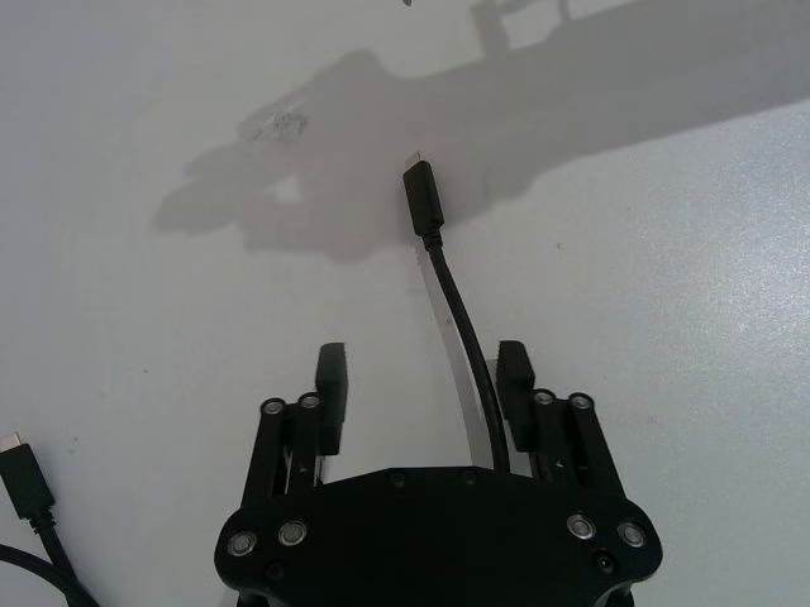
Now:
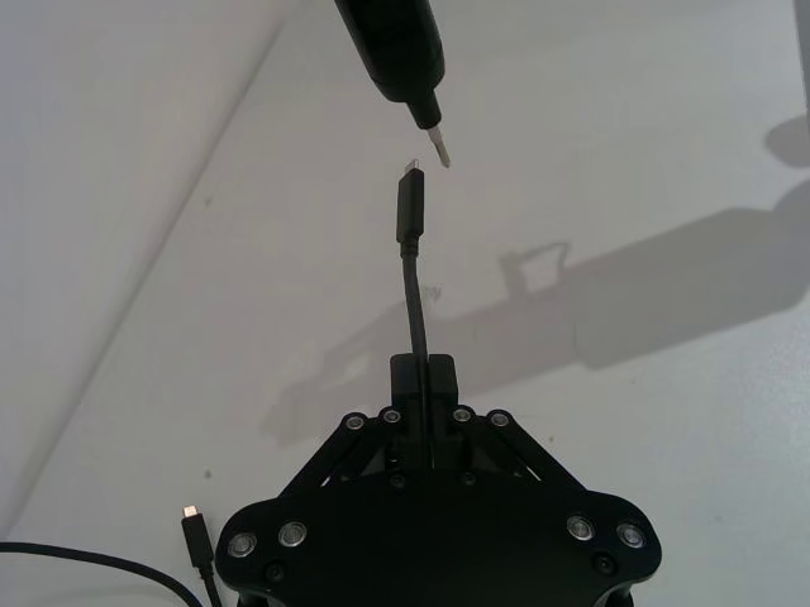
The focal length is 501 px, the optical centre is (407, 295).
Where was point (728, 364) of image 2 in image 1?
[678, 225]
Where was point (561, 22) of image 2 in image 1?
out of view
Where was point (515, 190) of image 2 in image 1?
out of view
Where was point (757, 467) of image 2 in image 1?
[701, 351]
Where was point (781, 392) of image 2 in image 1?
[736, 259]
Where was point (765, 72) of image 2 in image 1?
out of view
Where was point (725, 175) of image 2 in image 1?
out of view
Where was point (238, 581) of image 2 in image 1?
on the gripper
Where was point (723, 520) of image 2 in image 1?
[657, 416]
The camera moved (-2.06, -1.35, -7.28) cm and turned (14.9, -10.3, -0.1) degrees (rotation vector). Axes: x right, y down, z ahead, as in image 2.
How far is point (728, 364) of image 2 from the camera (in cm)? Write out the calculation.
In image 1: (678, 225)
Lens distortion: small
With the camera's turn undone = (678, 225) rotated by (-14.9, 10.3, 0.1) degrees = (808, 356)
Shift in x = 808 - 728 = 80 px
Pixels from centre = 808 - 407 = 401 px
Depth = (focal length * move right - pixels from centre * move ahead) / shift = (501 * (-2.06) - 401 * (-7.28)) / 80 = (-1032.06 - (-2919.28)) / 80 = 1887.22 / 80 = 23.6 cm
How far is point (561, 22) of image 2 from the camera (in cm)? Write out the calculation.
In image 1: out of view, so can't triangulate
Depth by eye ≈ 45.8 cm
